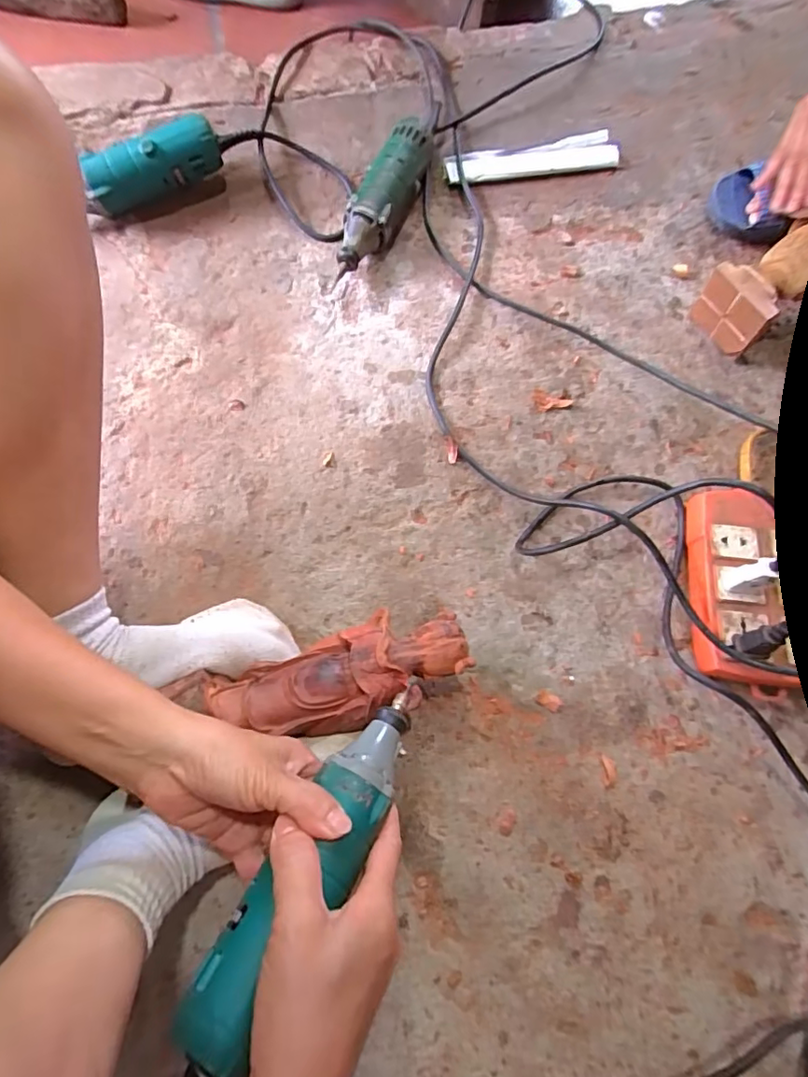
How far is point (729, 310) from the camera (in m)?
0.517
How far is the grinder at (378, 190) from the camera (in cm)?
58.1
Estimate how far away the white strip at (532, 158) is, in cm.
62.7
